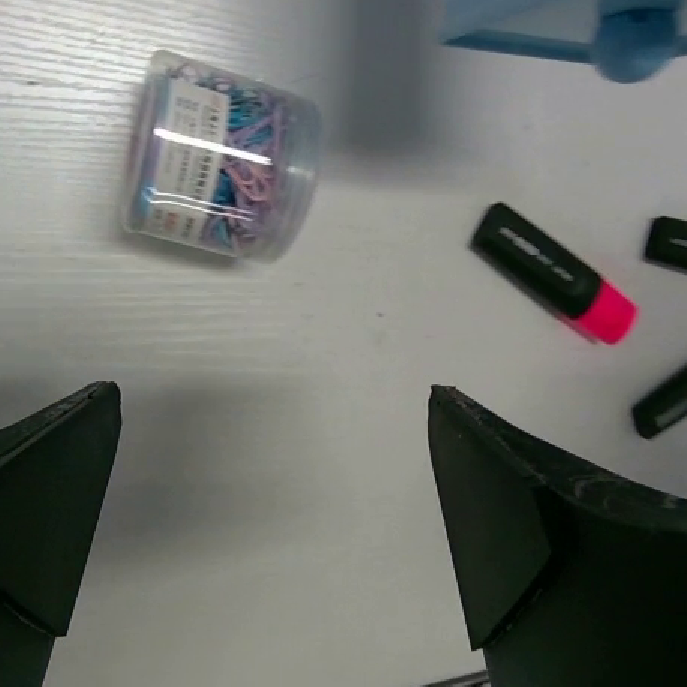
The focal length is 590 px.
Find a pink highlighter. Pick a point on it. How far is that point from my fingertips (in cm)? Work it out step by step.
Where the fingertips would meet: at (270, 399), depth ~ 14.9 cm
Pink highlighter: at (510, 243), depth ~ 27.2 cm
Ahead = object depth - fingertip depth = 27.2 - 14.9 = 12.3 cm
Right of the fingertips ~ 10.7 cm
Down from the fingertips ~ -5.8 cm
Total distance = sqrt(ahead**2 + right**2 + down**2) = sqrt(12.3**2 + 10.7**2 + (-5.8)**2) = 17.3 cm
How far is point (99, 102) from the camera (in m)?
0.21
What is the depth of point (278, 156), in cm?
18.5
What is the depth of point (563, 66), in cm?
27.6
